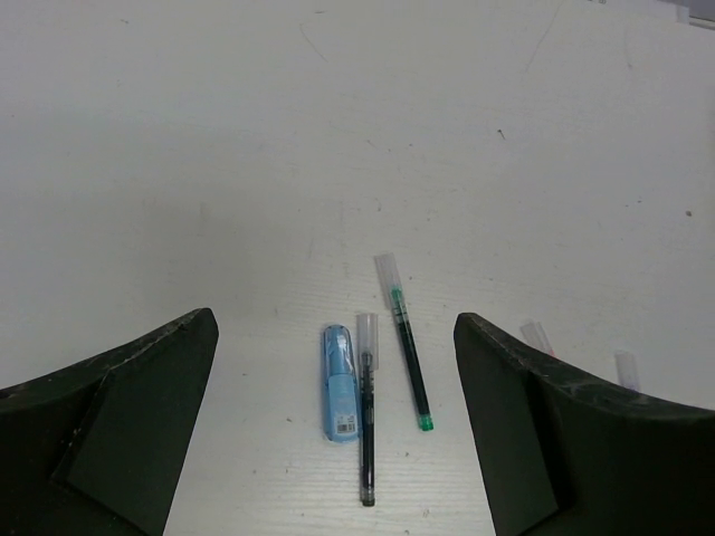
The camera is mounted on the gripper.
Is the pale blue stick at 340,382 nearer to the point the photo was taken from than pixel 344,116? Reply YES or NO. YES
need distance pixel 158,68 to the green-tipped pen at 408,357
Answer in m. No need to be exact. 0.31m
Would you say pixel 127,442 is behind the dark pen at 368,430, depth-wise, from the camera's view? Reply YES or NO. NO
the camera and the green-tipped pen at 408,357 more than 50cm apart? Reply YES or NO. NO
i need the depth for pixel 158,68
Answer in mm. 355mm
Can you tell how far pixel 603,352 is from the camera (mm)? 380mm
